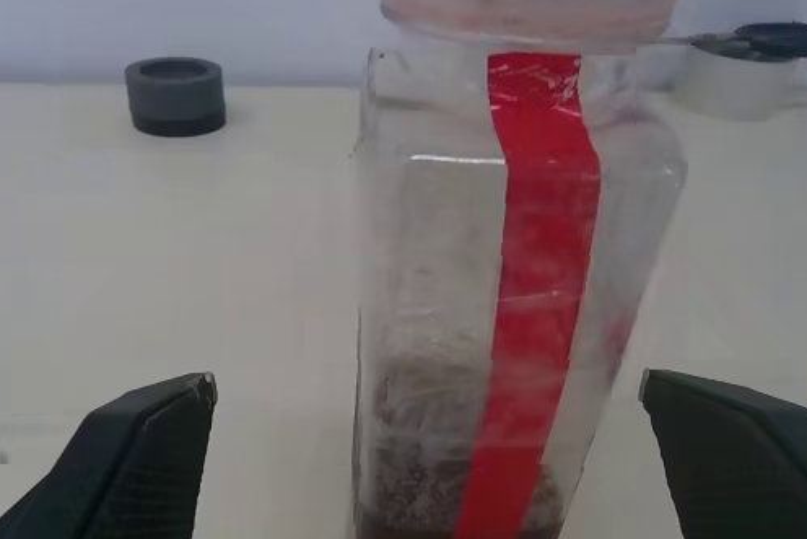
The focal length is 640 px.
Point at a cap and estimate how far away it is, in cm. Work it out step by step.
Pixel: (174, 93)
Opposite edges: (129, 96), (223, 96)
Span in the image = 223 − 129 = 94 px
True span ≈ 6.1 cm
Distance = focal length × true span ÷ span in the image = 640 × 6.1 ÷ 94 = 41.5 cm
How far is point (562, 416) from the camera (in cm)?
10.8
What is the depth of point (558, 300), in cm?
9.4
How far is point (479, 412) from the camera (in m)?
0.107
